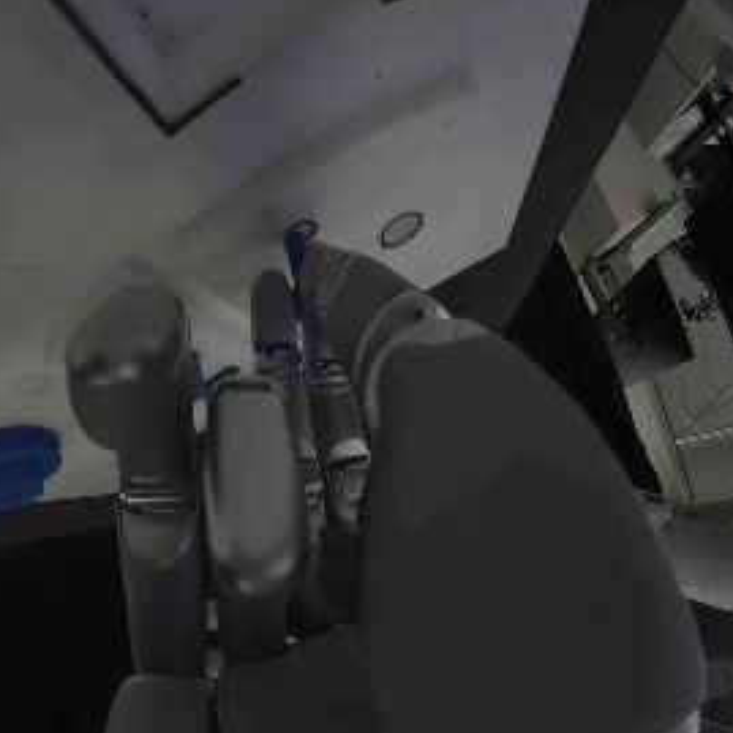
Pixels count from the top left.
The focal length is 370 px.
What's the depth of the surface at (377, 181) in this frame? Answer in a sentence.
Answer: From the viewpoint of this photo, the surface at (377, 181) is 0.131 metres away.
Depth-wise, the surface at (156, 170) or the surface at (224, 363): which comes first? Answer in a sentence.
Answer: Of the surface at (156, 170) and the surface at (224, 363), the shallower in depth is the surface at (156, 170).
depth from camera for the surface at (197, 265)
Answer in a sentence.
Answer: Measured from the camera, the surface at (197, 265) is 0.126 metres away.
Work out how far the surface at (156, 170) is from the surface at (568, 306). Answer in a sentence.
Answer: The distance of the surface at (156, 170) from the surface at (568, 306) is about 1.426 metres.
